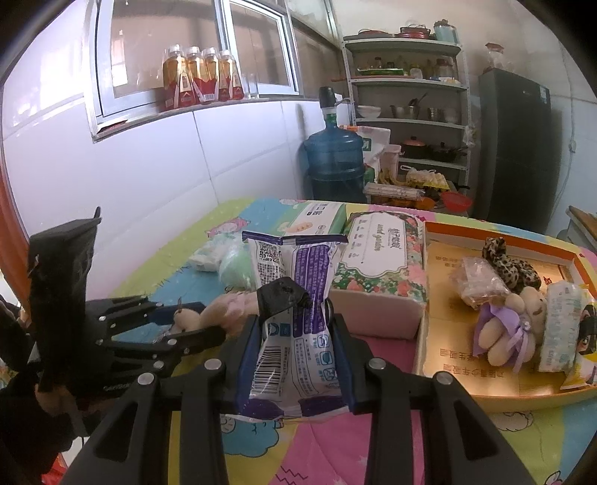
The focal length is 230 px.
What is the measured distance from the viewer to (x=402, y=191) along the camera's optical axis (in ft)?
2.86

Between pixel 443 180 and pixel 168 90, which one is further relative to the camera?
pixel 443 180

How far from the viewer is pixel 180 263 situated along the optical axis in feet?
1.12

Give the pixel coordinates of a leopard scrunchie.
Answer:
[508,261]

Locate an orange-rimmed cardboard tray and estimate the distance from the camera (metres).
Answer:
[440,269], 0.230 metres

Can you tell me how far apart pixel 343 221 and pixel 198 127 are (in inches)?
17.86

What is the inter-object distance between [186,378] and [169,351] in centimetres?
8.8

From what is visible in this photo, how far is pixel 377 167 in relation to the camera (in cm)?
118.8

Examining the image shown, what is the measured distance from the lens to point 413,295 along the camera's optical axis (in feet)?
0.48

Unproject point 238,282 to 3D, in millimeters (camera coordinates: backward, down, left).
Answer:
(-230, 22, 59)

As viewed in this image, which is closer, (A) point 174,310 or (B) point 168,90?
(A) point 174,310

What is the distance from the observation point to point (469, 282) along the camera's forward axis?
0.16 metres

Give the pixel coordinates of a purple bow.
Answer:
(511,328)

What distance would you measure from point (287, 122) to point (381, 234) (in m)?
0.80

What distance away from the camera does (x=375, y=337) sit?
0.18 metres

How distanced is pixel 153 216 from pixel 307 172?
772 mm

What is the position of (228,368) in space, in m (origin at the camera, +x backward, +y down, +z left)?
(-0.073, 0.038, 0.024)

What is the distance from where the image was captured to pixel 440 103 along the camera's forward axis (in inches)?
53.11

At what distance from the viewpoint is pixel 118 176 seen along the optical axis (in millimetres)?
308

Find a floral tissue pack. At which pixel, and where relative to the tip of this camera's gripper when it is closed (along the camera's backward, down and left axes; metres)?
(381,257), offset (-0.049, -0.039, -0.068)

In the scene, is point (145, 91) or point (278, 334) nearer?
point (278, 334)
